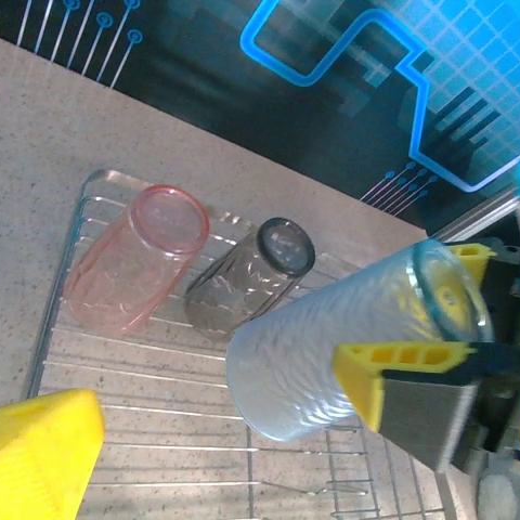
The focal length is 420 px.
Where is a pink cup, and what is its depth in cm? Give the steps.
Pixel: (137, 260)
Edge pixels: (103, 231), (171, 290)
Apparent size = sqrt((171 - 103)**2 + (290 - 231)**2) = 90 px
True size ~ 6.9 cm
Distance from the camera = focal length * true size / apparent size = 420 * 6.9 / 90 = 32.2 cm
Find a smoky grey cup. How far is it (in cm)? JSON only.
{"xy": [250, 276], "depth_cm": 37.5}
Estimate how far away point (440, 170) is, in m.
0.840
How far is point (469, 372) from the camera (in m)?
0.159
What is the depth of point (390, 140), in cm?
75.1
